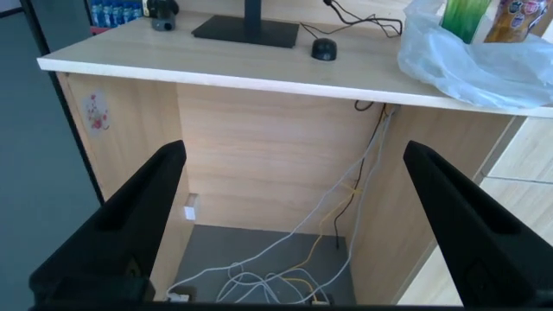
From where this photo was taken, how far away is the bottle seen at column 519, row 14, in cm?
45.0
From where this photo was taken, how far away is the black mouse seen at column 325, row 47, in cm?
54.3
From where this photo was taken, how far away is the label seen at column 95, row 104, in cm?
56.8
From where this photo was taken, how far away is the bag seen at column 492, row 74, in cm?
38.6
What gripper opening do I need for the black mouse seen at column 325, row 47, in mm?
47
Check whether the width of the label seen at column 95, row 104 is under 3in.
Yep
